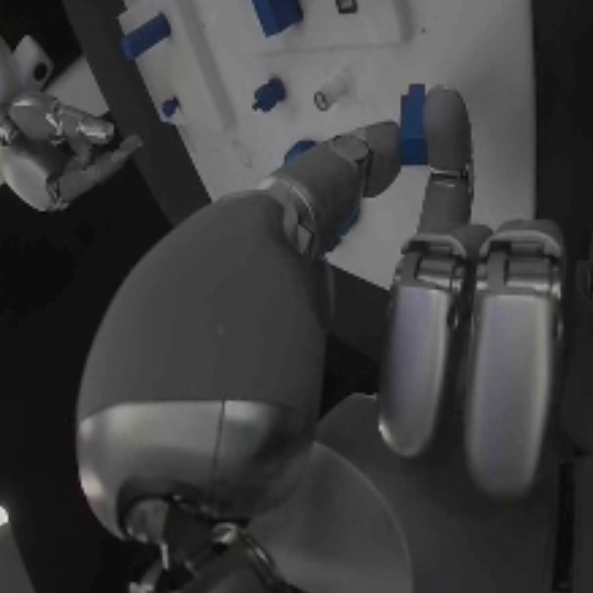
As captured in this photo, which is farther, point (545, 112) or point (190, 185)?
point (190, 185)

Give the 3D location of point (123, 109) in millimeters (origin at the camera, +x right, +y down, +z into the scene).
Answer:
(-295, -229, 540)

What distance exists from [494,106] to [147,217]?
1.461 m

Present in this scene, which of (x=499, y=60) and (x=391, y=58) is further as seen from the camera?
(x=391, y=58)

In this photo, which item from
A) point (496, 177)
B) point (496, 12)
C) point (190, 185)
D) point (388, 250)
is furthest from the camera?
point (190, 185)

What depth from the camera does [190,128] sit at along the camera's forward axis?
14.09 inches

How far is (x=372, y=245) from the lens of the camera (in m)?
0.238

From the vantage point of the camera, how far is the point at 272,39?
0.179 m

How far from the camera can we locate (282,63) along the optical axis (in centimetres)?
19.6

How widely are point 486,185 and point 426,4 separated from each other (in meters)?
0.071

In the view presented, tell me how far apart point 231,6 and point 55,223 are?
4.453ft

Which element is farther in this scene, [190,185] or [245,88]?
[190,185]

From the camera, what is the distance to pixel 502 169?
0.134m

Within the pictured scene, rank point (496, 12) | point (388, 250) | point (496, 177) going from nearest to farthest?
1. point (496, 12)
2. point (496, 177)
3. point (388, 250)

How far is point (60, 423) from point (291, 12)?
1521 mm

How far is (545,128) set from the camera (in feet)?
0.366

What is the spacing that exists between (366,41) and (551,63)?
77mm

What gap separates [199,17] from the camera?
0.229 metres

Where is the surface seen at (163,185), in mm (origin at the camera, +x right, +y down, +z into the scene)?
(-225, -139, 584)

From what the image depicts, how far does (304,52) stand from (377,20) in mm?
63

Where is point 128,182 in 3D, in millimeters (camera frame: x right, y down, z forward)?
(-671, -327, 1349)

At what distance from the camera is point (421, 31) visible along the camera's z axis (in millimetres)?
121

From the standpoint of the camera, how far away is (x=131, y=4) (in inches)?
11.86
